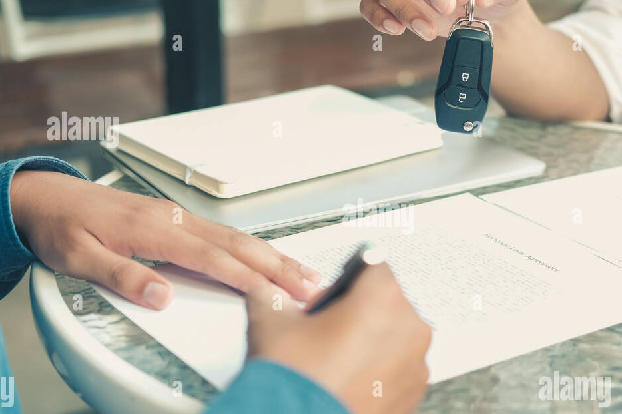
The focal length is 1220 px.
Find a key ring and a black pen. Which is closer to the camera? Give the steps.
Key ring: at (471, 17), depth ~ 91.1 cm
Black pen: at (348, 275), depth ~ 63.1 cm
Comparison: 63.1 < 91.1
Answer: black pen
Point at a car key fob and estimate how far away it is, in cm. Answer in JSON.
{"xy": [465, 74], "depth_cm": 90.7}
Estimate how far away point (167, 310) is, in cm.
72.2
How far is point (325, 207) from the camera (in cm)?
86.0
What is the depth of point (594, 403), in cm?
65.9
